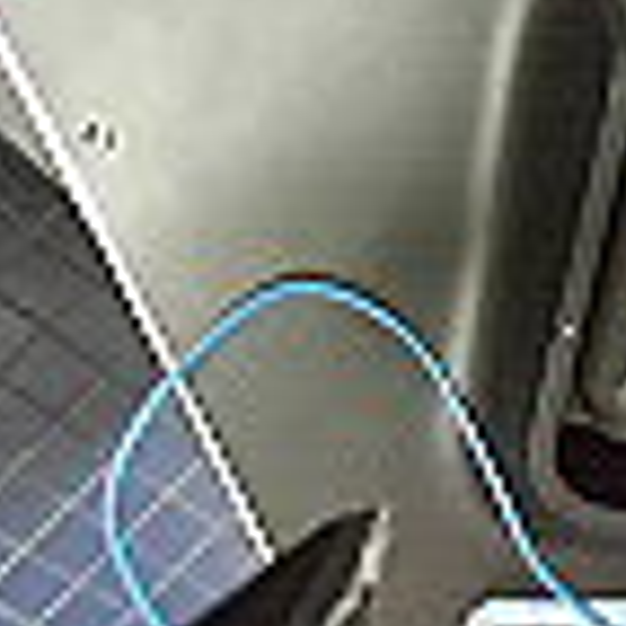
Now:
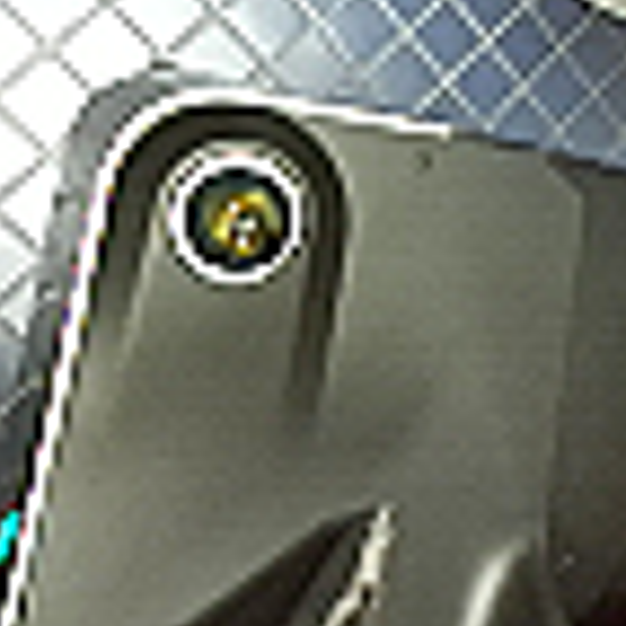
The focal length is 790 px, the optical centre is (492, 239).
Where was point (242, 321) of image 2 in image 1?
out of view
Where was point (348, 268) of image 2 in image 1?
out of view
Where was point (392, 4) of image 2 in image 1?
out of view
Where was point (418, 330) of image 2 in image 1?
out of view
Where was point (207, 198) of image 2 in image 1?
out of view
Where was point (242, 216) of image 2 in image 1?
out of view
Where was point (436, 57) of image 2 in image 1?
out of view
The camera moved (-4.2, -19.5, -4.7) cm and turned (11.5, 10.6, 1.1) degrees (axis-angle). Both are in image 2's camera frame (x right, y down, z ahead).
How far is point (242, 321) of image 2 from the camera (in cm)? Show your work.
In image 1: out of view, so can't triangulate
Depth ≈ 32.9 cm
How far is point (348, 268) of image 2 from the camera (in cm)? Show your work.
In image 1: out of view, so can't triangulate
Depth ≈ 35.4 cm
